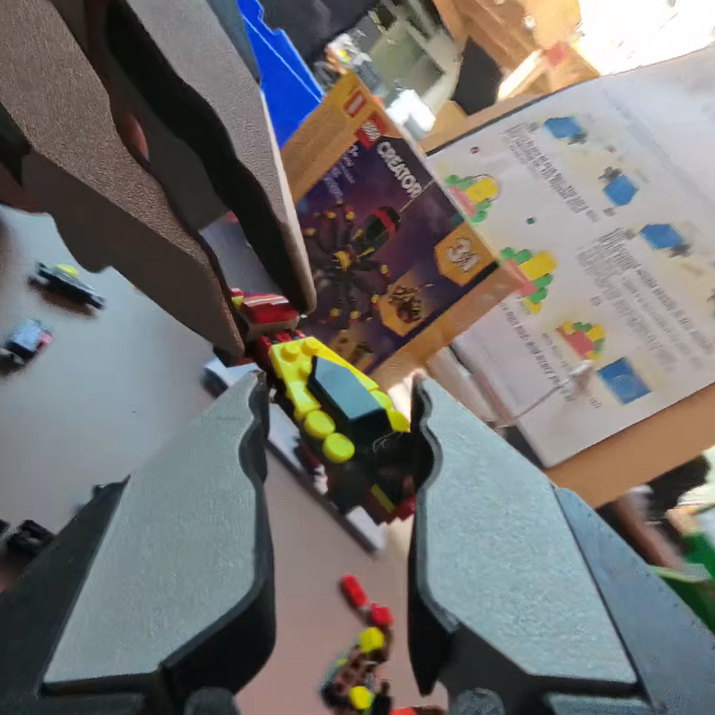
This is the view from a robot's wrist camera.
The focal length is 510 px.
distance from camera to the surface at (523, 101): 20 in.
point-to-point distance the surface at (523, 101)–the surface at (551, 178): 4 in.
camera depth of the surface at (179, 29): 6 in.
greater camera distance (the surface at (377, 115), the surface at (252, 511)): The surface at (377, 115).
depth to the surface at (551, 178): 18 in.
